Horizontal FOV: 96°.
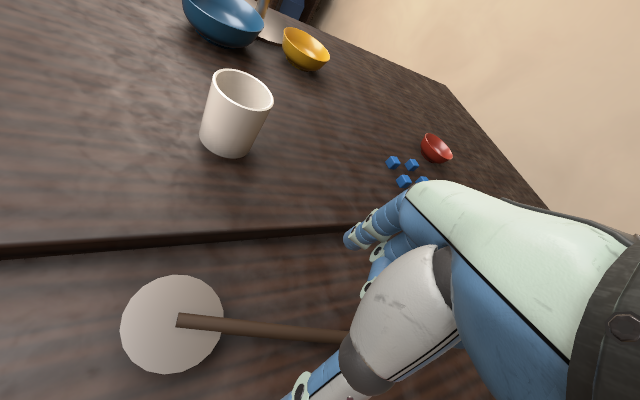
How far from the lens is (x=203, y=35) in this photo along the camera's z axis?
1.801 feet

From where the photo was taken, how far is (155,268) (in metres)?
0.312

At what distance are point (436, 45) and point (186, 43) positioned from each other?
1.425 metres

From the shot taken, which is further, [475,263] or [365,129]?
[365,129]

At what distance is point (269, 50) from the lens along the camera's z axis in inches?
26.70

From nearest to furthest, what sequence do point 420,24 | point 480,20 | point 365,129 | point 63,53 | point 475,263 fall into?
point 475,263
point 63,53
point 365,129
point 480,20
point 420,24

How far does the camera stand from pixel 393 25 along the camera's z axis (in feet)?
5.771

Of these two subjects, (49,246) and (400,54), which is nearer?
(49,246)

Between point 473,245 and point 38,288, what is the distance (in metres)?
0.350

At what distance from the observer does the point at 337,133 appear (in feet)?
2.010

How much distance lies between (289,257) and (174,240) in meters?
0.151

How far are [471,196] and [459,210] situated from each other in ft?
0.033

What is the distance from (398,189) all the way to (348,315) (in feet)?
0.990

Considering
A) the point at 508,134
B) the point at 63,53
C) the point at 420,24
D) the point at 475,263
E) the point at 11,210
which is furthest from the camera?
the point at 420,24

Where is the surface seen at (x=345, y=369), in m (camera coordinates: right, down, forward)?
(0.008, 0.050, 0.085)

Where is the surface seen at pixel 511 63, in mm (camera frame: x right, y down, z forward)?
(828, -590, 1242)

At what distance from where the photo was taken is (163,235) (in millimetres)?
309

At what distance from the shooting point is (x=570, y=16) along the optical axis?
1.084 metres

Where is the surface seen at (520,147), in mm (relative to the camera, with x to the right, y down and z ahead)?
(847, -222, 1214)

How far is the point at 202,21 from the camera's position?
51.6cm

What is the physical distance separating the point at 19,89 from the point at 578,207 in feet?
4.916

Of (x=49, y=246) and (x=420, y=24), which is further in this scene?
(x=420, y=24)

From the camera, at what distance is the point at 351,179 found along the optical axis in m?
0.540
